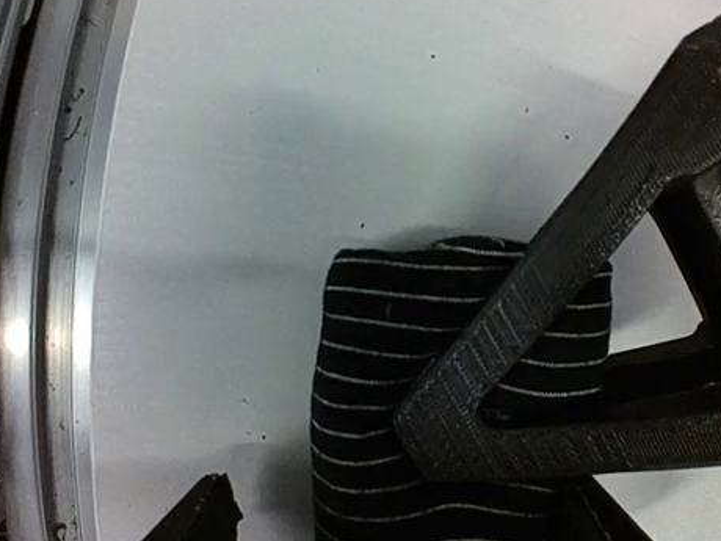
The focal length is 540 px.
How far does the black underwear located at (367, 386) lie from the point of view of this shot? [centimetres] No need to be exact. About 9 centimeters.
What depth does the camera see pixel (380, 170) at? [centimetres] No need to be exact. 12 centimeters from the camera.
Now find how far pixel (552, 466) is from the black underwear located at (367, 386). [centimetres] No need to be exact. ~3 centimeters
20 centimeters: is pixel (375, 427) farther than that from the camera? No
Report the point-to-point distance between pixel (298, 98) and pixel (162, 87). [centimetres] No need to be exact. It's about 3 centimeters.
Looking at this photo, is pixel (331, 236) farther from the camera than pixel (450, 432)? Yes
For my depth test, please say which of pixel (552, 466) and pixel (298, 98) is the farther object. Farther: pixel (298, 98)
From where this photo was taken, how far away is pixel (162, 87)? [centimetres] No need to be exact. Roughly 10 centimeters.
